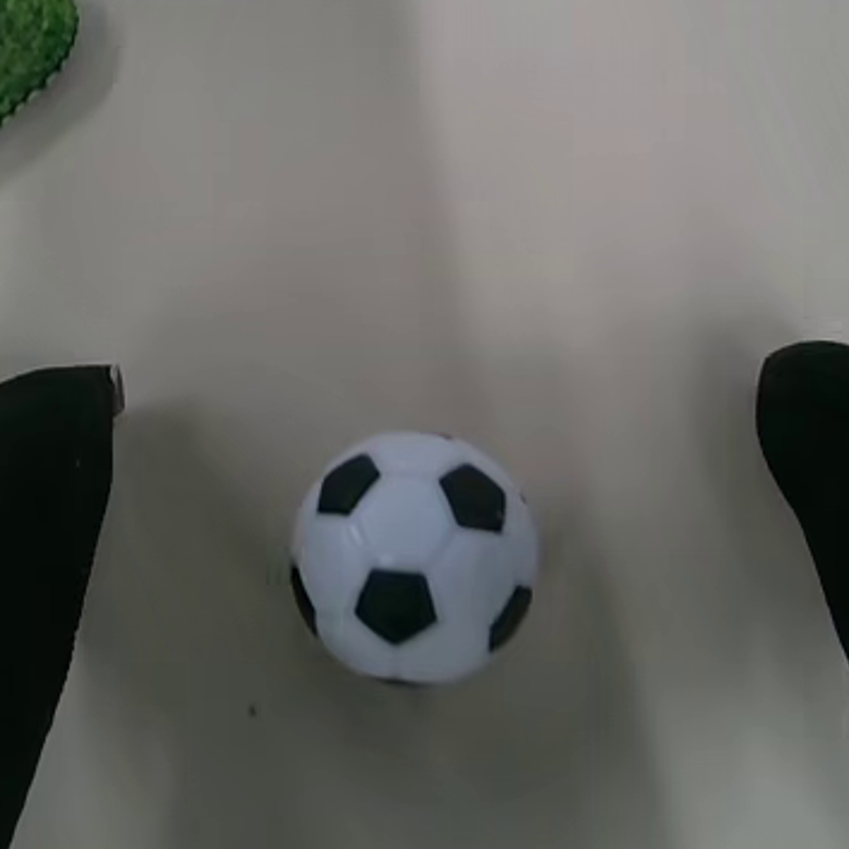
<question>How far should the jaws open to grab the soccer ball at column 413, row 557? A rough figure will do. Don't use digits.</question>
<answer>Two centimetres</answer>
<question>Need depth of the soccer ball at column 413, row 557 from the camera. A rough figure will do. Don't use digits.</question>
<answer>Eight centimetres</answer>
